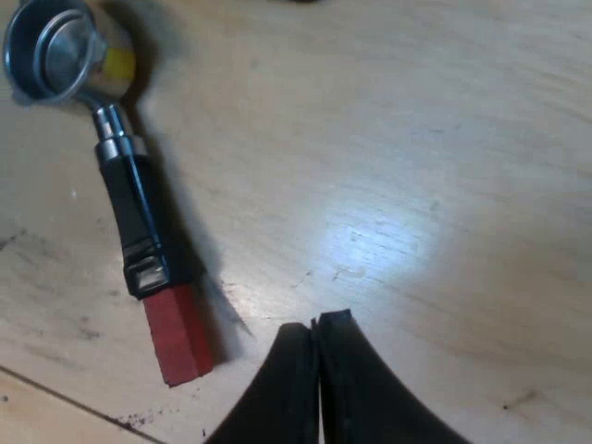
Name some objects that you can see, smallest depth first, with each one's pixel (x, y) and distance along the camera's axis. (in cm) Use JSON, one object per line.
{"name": "red block", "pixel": [183, 354], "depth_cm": 27.6}
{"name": "metal portafilter", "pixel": [63, 53], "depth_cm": 29.5}

